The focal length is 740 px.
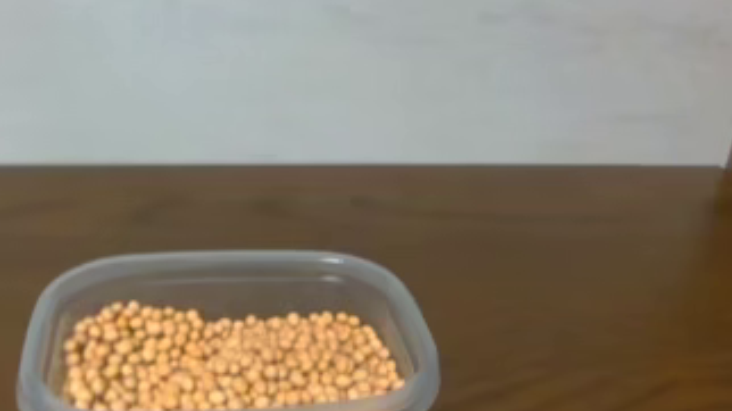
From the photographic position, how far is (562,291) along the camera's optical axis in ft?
1.57

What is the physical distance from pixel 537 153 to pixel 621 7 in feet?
0.47

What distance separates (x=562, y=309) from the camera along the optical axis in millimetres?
459

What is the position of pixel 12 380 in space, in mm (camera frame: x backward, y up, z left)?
(-353, -87, 175)

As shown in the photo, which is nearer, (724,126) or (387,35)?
(387,35)

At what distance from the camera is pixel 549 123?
26.98 inches

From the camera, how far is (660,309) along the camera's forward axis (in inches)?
18.47

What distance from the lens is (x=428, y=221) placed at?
1.822 ft

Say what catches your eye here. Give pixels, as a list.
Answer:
- clear tub (228,393)

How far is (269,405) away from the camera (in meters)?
0.27

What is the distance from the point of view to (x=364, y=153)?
2.131ft

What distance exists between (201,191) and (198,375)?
297mm

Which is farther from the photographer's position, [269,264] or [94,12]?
[94,12]

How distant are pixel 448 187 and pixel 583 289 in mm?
167

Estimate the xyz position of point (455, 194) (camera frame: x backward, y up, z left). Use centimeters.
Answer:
(-61.0, 0.8, -7.3)

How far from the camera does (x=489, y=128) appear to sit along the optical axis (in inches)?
26.40

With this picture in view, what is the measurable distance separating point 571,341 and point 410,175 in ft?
0.80

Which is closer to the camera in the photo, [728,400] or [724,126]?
[728,400]
